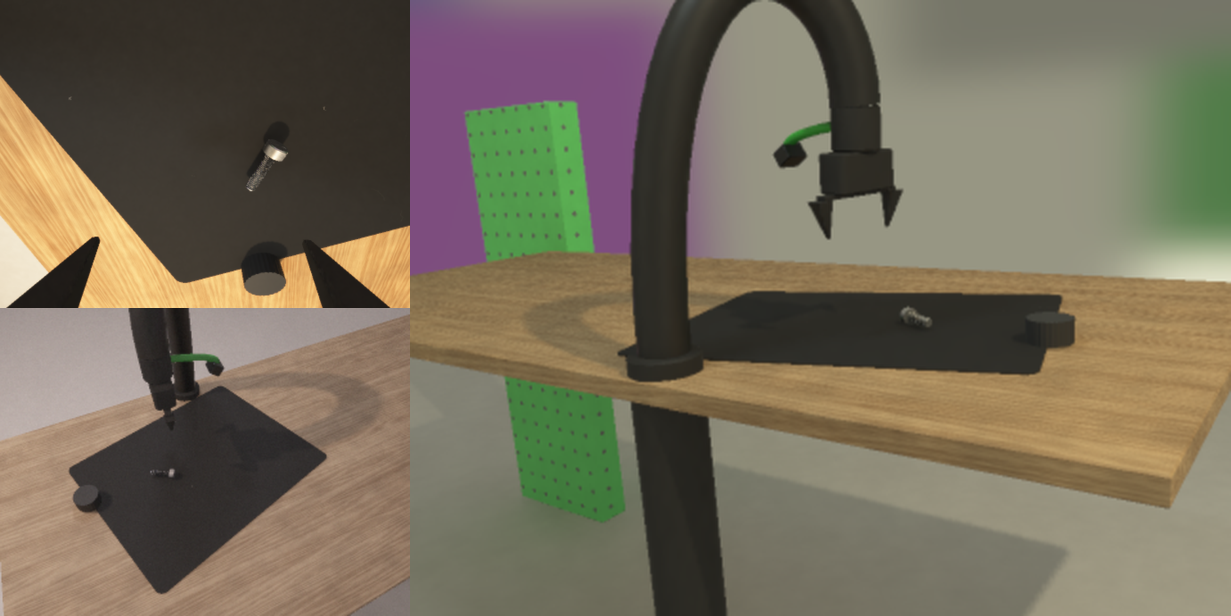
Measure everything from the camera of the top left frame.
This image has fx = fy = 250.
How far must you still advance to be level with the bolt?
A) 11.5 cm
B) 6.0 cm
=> A
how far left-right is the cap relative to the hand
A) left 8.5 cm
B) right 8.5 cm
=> B
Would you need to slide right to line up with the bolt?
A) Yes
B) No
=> A
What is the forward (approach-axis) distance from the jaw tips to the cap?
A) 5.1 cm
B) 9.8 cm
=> B
